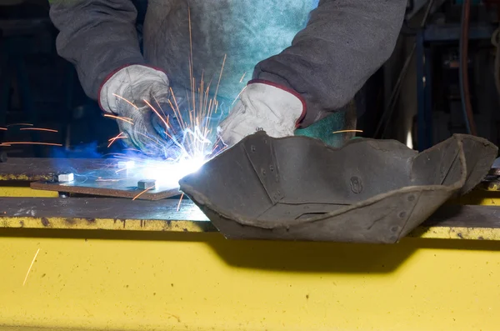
**Question:** How far off is the white welding glove at (137,108) from whoever took this picture? In metres, please.
**Answer:** 1.70 m.

**Question:** Next, the distance between the white welding glove at (137,108) and the red-trimmed glove cuff at (116,72). In metres, please.
**Answer:** 0.09 m.

**Question:** Please determine how far apart pixel (67,44) and pixel (256,112) are. In metres, please.
**Answer:** 0.51 m.

**Question:** Next, the distance between pixel (224,35) and pixel (331,267). In metres, please.
**Answer:** 0.64 m.

**Question:** I'd like the distance from the camera to the red-trimmed glove cuff at (116,72). In metres, please.
**Answer:** 1.75 m.

**Question:** how far behind pixel (256,112), depth-wise, is pixel (67,44)? In metres, please.
**Answer:** 0.33 m.

**Question:** From where this photo was taken, how far away is pixel (224,35)? In metres, please.
**Answer:** 1.79 m.

**Question:** is pixel (331,267) closer than 0.53 m to the camera
**Answer:** No.

